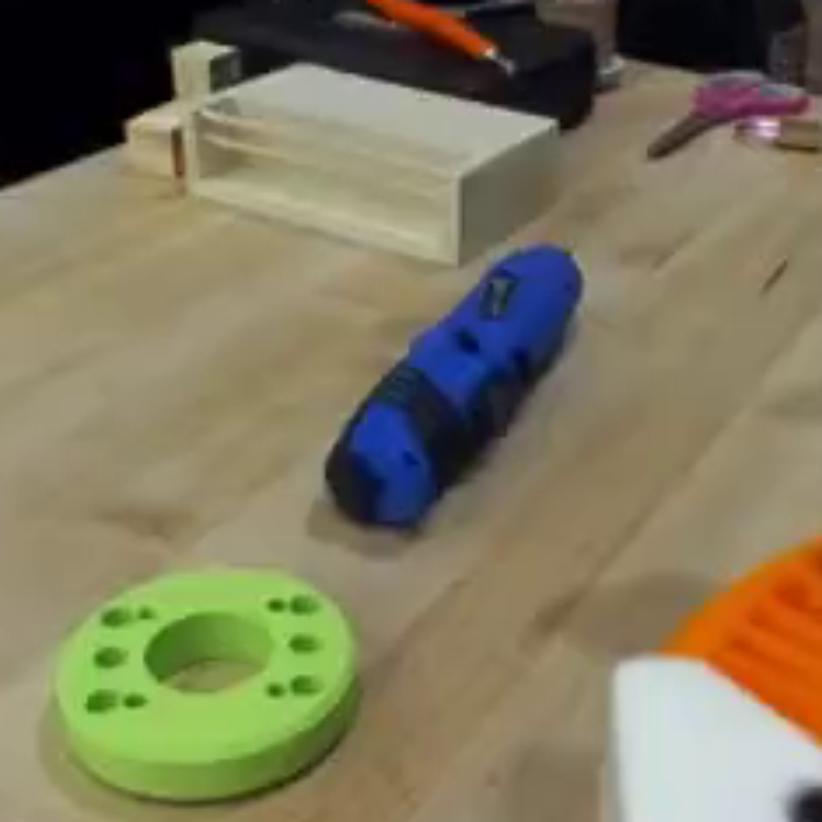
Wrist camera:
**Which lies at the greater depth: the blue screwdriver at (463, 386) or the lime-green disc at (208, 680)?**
The blue screwdriver

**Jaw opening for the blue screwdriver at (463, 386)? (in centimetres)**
5.3 centimetres

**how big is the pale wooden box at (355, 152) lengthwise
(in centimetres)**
21.0 centimetres

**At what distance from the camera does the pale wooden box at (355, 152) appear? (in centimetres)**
70.5 centimetres

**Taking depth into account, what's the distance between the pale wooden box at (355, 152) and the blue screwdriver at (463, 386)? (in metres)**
0.260 metres

